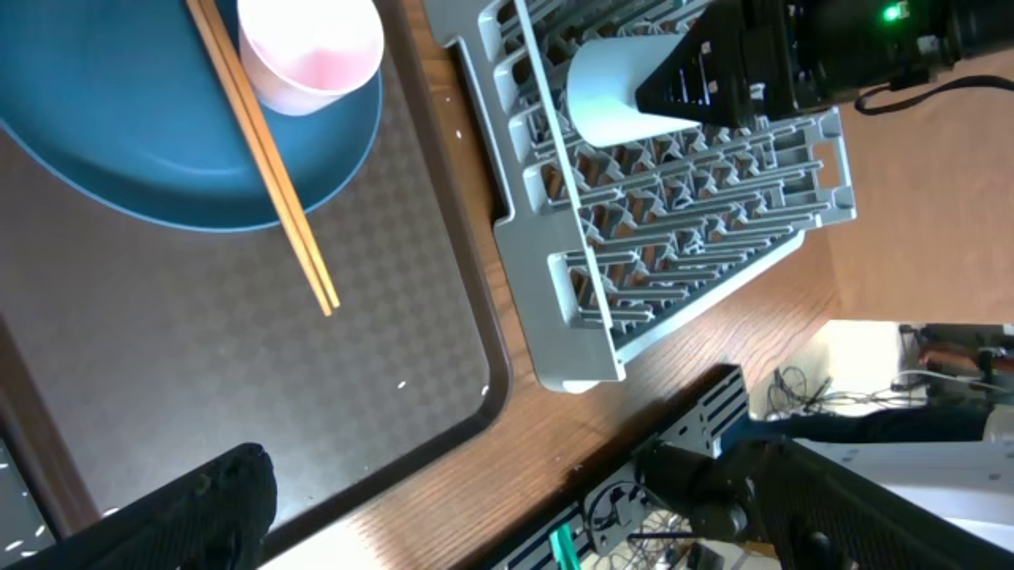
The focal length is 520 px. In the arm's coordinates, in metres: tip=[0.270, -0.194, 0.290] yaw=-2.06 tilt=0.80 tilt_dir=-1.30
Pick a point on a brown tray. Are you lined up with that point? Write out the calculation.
Brown tray: at (178, 358)
Spot straight below the gripper: (235, 357)
Error right in the picture ≈ -0.031 m
Error up in the picture ≈ 0.001 m
Picture right, in the arm's axes = (cos(yaw), sin(yaw)) = (cos(-2.06), sin(-2.06)) = (-0.470, -0.883)
Picture up, in the arm's axes = (-sin(yaw), cos(yaw)) = (0.883, -0.470)
Move = error right * picture right + error up * picture up = -0.031 * (-0.470, -0.883) + 0.001 * (0.883, -0.470) = (0.015, 0.027) m
New position = tip + move = (0.270, -0.194) + (0.015, 0.027) = (0.285, -0.167) m
Distance to move = sqrt(0.015^2 + 0.027^2) = 0.031 m
Lined up (within 0.02 m)? 0.031 >= 0.02, so no
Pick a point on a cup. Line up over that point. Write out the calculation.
Cup: at (311, 40)
Spot straight below the gripper: (235, 357)
Error right in the picture ≈ 0.020 m
Error up in the picture ≈ 0.185 m
Picture right, in the arm's axes = (cos(yaw), sin(yaw)) = (cos(-2.06), sin(-2.06)) = (-0.470, -0.883)
Picture up, in the arm's axes = (-sin(yaw), cos(yaw)) = (0.883, -0.470)
Move = error right * picture right + error up * picture up = 0.020 * (-0.470, -0.883) + 0.185 * (0.883, -0.470) = (0.154, -0.105) m
New position = tip + move = (0.270, -0.194) + (0.154, -0.105) = (0.424, -0.299) m
Distance to move = sqrt(0.154^2 + (-0.105)^2) = 0.186 m
Already lined up (within 0.02 m)? 0.186 >= 0.02, so no
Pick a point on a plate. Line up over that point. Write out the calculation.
Plate: at (114, 103)
Spot straight below the gripper: (235, 357)
Error right in the picture ≈ -0.070 m
Error up in the picture ≈ 0.150 m
Picture right, in the arm's axes = (cos(yaw), sin(yaw)) = (cos(-2.06), sin(-2.06)) = (-0.470, -0.883)
Picture up, in the arm's axes = (-sin(yaw), cos(yaw)) = (0.883, -0.470)
Move = error right * picture right + error up * picture up = -0.070 * (-0.470, -0.883) + 0.150 * (0.883, -0.470) = (0.165, -0.009) m
New position = tip + move = (0.270, -0.194) + (0.165, -0.009) = (0.435, -0.203) m
Distance to move = sqrt(0.165^2 + (-0.009)^2) = 0.165 m
Already lined up (within 0.02 m)? 0.165 >= 0.02, so no
